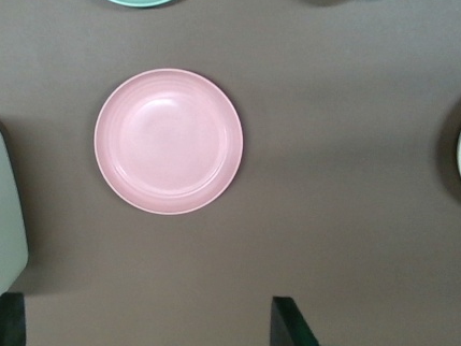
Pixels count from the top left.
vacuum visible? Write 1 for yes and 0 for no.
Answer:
0
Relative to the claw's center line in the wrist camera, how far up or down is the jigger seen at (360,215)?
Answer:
not in this picture
